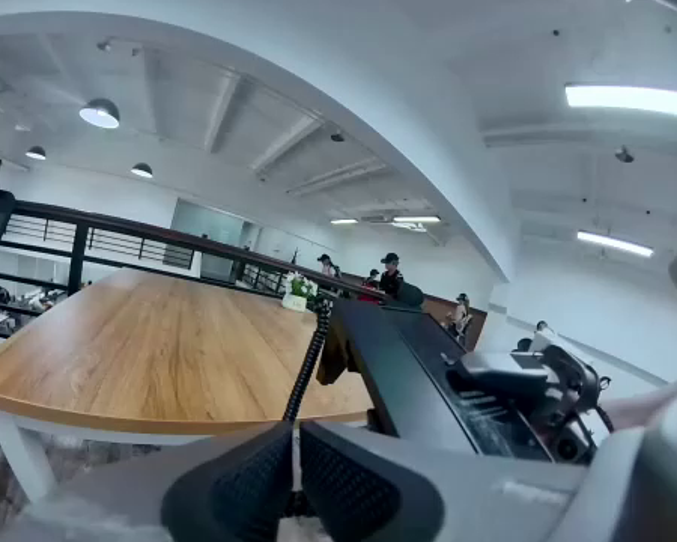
* **the telephone at pixel x=435, y=366 range from camera:** 17 centimetres
* **more distant: the point at x=482, y=223 or the bench at pixel x=149, y=344:** The point at x=482, y=223
* **depth to the point at x=408, y=359:** 17 centimetres
* **nearer of the point at x=190, y=428 and the point at x=265, y=216:** The point at x=190, y=428
* **the point at x=286, y=125 z distance from camera:** 352 centimetres
* **lens-to-point at x=253, y=146 distance:** 433 centimetres
* **the point at x=480, y=283 camera range:** 455 centimetres
